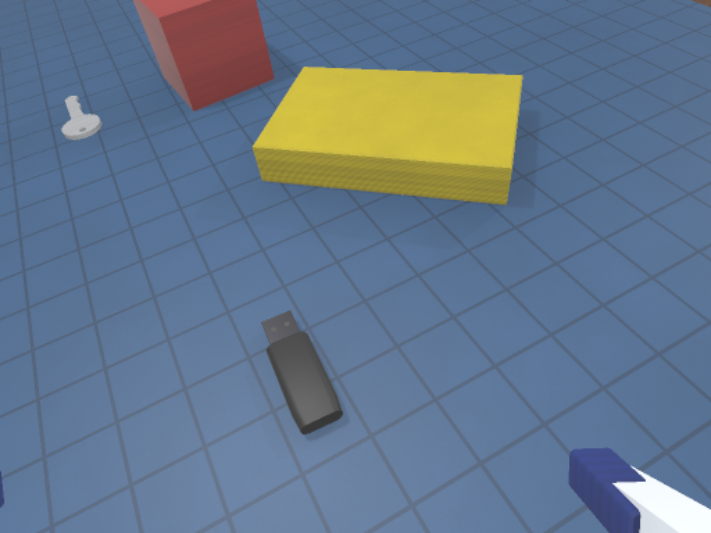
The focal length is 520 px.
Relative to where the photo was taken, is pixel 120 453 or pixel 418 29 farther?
pixel 418 29

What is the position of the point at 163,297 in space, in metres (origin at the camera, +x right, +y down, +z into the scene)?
(-0.080, 0.013, 0.216)

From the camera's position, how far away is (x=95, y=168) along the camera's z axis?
28.3 centimetres

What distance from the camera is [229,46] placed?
0.30m

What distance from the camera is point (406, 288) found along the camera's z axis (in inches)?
8.13

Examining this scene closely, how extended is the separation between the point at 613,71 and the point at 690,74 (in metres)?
0.04

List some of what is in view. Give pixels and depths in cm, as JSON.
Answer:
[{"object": "plug", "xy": [300, 375], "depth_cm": 17.7}, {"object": "box", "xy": [395, 133], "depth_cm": 23.9}, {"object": "cube", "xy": [207, 46], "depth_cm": 29.4}, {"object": "key", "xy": [79, 121], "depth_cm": 31.3}]

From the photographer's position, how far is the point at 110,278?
22.7 cm

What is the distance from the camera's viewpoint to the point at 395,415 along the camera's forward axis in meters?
0.17

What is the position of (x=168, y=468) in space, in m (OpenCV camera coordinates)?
(-0.060, 0.065, 0.167)

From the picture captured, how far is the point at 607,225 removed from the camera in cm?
21.8

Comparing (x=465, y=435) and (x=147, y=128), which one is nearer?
(x=465, y=435)

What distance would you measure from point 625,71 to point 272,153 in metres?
0.21

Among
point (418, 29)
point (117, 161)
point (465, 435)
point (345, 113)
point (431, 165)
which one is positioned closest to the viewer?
point (465, 435)

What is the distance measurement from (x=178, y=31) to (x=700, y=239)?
0.893 ft

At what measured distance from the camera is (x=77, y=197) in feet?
0.88

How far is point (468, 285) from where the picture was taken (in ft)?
0.67

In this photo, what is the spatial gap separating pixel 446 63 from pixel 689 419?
0.24 m
